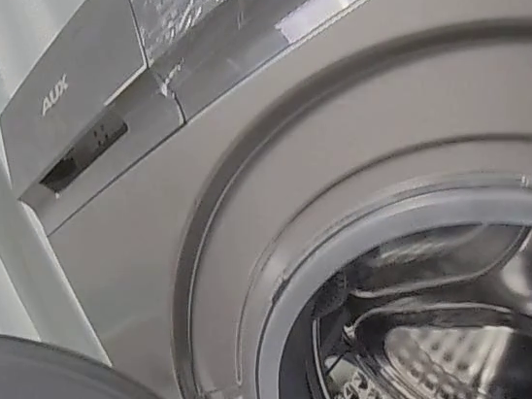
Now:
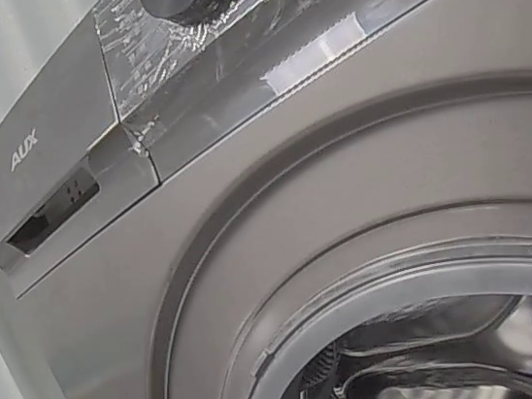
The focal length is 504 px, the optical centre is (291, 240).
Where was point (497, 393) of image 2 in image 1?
[502, 335]
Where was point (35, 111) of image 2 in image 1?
[64, 58]
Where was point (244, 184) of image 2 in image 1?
[262, 122]
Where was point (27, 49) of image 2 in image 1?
[44, 0]
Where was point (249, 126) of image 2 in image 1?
[268, 68]
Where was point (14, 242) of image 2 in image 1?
[45, 182]
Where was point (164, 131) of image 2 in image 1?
[189, 74]
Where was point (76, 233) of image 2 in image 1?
[105, 172]
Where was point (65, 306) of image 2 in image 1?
[94, 241]
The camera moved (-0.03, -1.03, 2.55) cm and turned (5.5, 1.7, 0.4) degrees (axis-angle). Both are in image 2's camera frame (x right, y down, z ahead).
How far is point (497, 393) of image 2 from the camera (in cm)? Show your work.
In image 1: (502, 335)
Lens distortion: too large to triangulate
Estimated depth ≈ 54.8 cm
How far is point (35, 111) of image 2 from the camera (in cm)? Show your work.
In image 1: (64, 58)
Lens distortion: too large to triangulate
Estimated depth ≈ 32.5 cm
